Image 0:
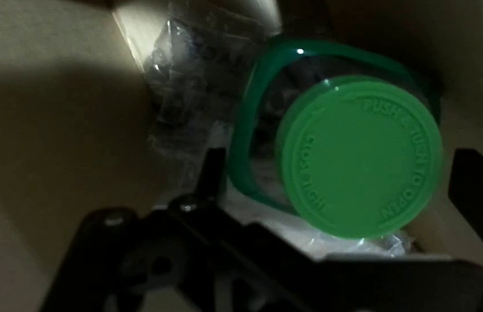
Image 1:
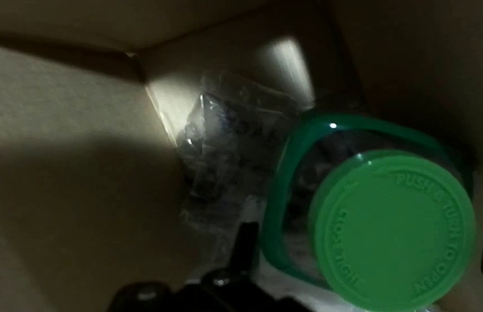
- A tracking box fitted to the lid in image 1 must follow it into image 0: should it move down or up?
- up
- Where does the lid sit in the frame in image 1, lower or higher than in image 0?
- lower
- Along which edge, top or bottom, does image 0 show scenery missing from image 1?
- bottom
